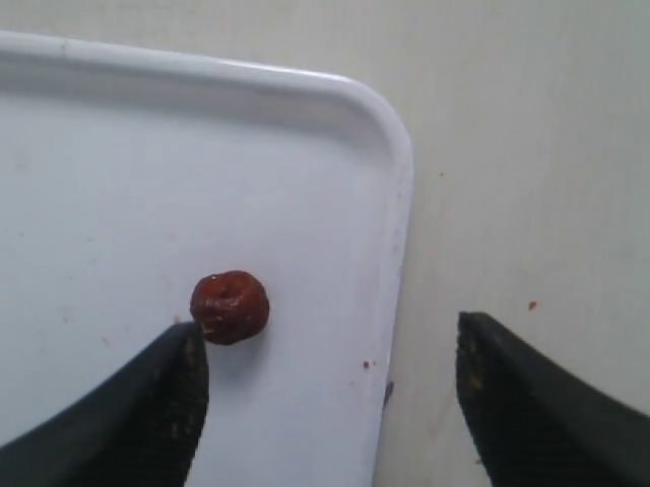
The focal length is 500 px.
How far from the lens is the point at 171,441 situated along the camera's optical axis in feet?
0.32

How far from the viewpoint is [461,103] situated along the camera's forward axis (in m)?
0.17

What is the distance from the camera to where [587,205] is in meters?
0.17

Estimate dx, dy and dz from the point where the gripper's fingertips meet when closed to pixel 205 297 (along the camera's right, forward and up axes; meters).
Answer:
(-0.039, 0.041, 0.007)

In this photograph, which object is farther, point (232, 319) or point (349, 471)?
point (349, 471)

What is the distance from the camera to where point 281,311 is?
0.583 feet

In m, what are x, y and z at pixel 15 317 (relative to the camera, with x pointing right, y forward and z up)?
(-0.108, 0.177, -0.034)

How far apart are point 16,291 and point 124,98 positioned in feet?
0.25

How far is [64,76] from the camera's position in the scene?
6.51 inches

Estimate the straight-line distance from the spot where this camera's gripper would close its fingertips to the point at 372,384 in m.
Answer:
0.06

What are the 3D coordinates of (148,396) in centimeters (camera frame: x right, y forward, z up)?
(-3.0, 8.6, -3.0)

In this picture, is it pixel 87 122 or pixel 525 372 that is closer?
pixel 525 372

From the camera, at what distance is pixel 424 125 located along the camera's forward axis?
6.77 inches

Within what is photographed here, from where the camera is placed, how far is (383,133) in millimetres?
166

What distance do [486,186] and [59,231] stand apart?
149 millimetres

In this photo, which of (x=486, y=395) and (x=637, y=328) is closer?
(x=486, y=395)

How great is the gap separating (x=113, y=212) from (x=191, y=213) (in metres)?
0.03

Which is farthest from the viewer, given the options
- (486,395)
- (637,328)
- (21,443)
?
(637,328)

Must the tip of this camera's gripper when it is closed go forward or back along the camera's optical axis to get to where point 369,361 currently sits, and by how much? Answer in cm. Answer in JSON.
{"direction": "forward", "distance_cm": 5.7}

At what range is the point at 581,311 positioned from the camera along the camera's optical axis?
18.0 cm

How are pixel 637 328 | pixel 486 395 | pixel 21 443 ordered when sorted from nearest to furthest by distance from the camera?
1. pixel 21 443
2. pixel 486 395
3. pixel 637 328

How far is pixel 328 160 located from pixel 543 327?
0.10 metres

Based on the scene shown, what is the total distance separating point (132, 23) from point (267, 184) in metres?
0.07

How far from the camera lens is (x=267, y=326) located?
0.18 metres

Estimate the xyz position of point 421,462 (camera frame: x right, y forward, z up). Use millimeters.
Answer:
(37, 186, -89)

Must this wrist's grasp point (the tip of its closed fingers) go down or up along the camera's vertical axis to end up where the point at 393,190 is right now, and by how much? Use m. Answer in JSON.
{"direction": "up", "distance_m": 0.042}

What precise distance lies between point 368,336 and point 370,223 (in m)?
0.04
